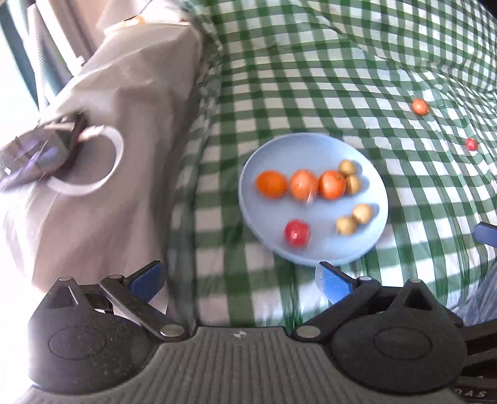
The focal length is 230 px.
### If the image is turned a quarter turn counterclockwise, does the red wrapped fruit seen at column 297, row 233 end up higher or lower than the small orange fruit seen at column 420, row 106?
lower

### If the red wrapped fruit seen at column 297, row 233 were pulled directly toward the small orange fruit seen at column 420, row 106, would it move to the right or left in the image?
right

### If the light blue plate seen at column 313, row 249 were used as a stand-in for the size of the red wrapped fruit seen at column 297, row 233, would that underestimate or overestimate the size of the red wrapped fruit seen at column 297, row 233?
overestimate

